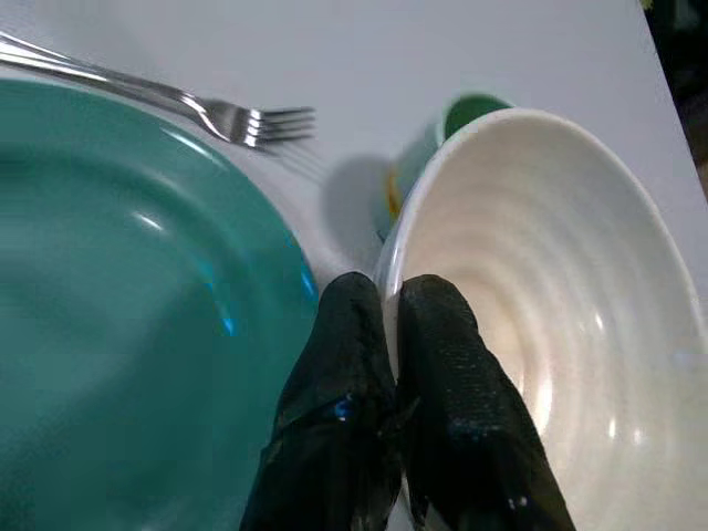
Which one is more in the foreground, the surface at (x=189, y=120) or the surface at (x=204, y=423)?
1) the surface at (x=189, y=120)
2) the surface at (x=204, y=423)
2
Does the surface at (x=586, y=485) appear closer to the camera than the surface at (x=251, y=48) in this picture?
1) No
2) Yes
2
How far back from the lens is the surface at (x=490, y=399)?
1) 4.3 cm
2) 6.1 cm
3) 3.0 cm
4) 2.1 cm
2
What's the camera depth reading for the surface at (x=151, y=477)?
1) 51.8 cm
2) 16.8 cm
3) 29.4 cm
2
